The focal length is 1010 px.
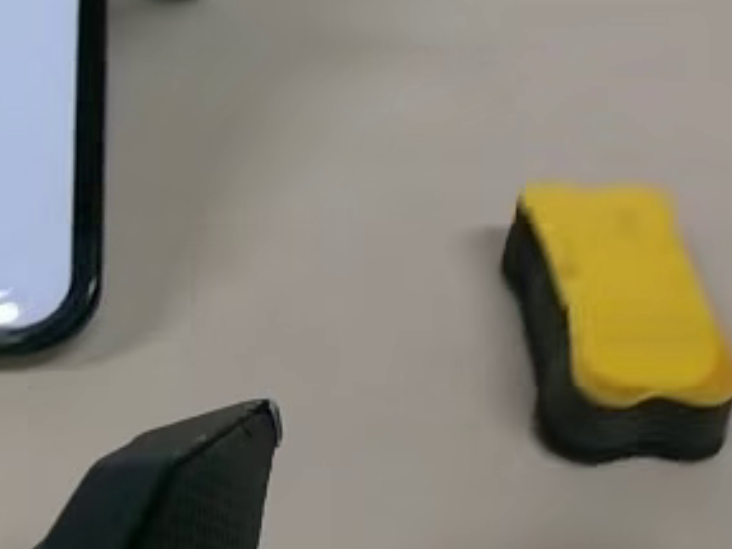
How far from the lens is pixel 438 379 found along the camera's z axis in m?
0.217

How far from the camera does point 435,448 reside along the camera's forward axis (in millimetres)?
201

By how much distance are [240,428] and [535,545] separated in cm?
10.3

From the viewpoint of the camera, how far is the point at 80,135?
21.7cm

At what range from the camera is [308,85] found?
1.010ft

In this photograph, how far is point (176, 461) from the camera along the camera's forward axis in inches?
3.17

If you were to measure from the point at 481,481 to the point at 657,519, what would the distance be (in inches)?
1.39

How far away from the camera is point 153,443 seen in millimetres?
87

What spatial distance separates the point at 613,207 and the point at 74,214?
11.6 cm

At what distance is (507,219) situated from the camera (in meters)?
0.264

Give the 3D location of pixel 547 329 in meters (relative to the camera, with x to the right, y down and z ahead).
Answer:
(0.038, 0.011, 0.206)

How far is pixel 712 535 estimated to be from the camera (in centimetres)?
18.6

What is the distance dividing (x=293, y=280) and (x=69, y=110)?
5.9cm

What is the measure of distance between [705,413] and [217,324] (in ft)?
0.349

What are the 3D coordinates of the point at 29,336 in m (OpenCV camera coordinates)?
(-0.065, 0.013, 0.206)

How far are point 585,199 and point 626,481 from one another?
0.223ft

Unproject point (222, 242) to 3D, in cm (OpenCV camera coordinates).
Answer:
(-3.3, -0.7, 24.7)

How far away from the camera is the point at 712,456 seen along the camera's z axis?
0.663ft
